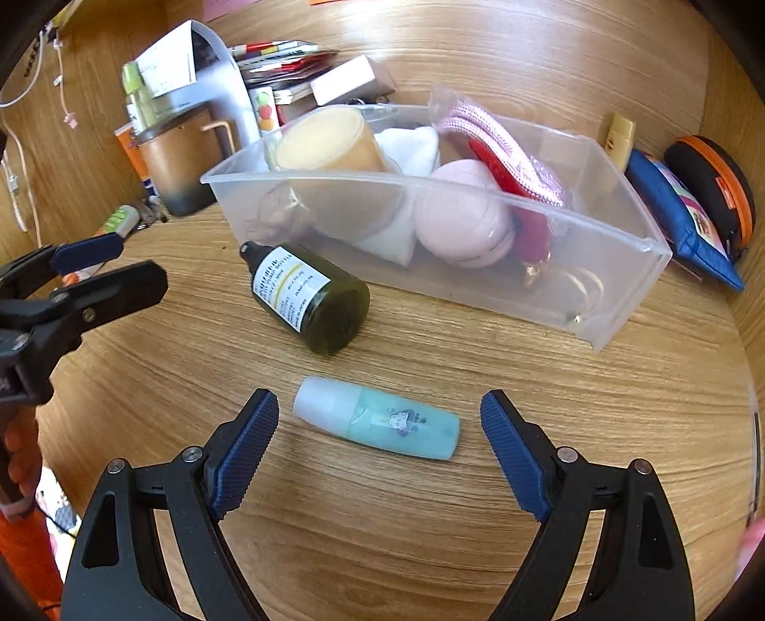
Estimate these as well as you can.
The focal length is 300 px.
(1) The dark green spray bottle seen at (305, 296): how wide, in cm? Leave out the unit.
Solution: 3.6
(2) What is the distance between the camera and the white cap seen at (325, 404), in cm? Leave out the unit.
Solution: 12.1
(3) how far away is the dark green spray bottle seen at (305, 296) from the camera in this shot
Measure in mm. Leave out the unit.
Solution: 125
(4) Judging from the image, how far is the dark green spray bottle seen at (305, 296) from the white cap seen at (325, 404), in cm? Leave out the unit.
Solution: 4.7
